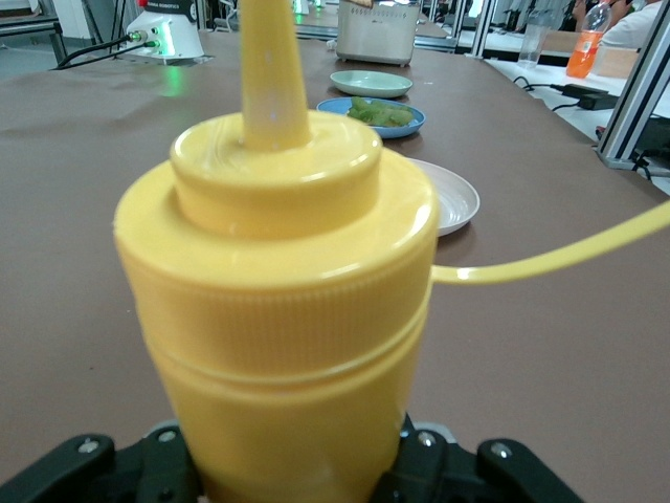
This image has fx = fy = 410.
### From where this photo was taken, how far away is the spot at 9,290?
315 mm.

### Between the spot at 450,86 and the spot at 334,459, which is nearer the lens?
The spot at 334,459.

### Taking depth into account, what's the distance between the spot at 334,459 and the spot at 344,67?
1266 mm.

